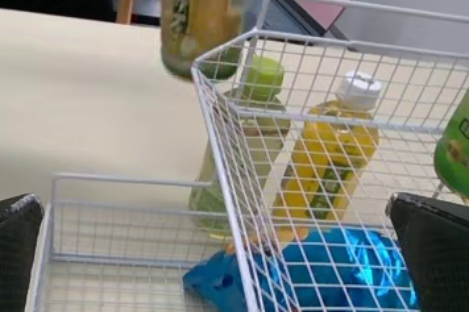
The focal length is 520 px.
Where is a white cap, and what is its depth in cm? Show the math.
Location: (357, 90)
Endpoints: (340, 84), (379, 98)
Size in the image = sqrt((379 - 340)^2 + (98 - 84)^2) = 41 px
Physical size ≈ 3.0 cm
Distance from the camera = focal length * physical size / size in the image = 520 * 3.0 / 41 = 38.0 cm
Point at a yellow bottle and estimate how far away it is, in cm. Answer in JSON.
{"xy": [331, 153], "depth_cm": 39.0}
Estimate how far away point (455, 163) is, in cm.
27.9
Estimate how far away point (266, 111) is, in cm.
32.9
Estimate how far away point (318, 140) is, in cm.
38.5
